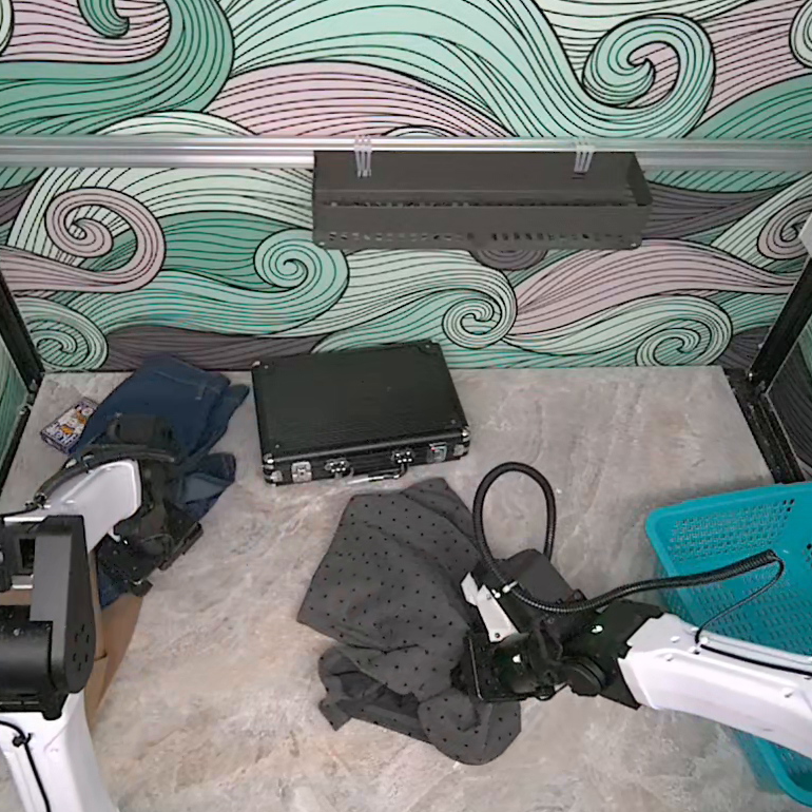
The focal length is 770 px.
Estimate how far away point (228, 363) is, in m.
1.252
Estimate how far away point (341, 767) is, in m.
0.848
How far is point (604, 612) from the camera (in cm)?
66.8
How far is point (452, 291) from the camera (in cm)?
117.6
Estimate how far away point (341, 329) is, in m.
1.218
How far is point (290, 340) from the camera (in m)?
1.221
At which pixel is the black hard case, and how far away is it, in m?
(353, 409), 1.129 m
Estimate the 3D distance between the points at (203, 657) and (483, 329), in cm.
65.5
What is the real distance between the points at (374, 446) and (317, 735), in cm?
38.1
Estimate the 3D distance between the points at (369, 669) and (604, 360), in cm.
69.3
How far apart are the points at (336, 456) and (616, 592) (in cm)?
47.0
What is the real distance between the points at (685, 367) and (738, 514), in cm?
37.1
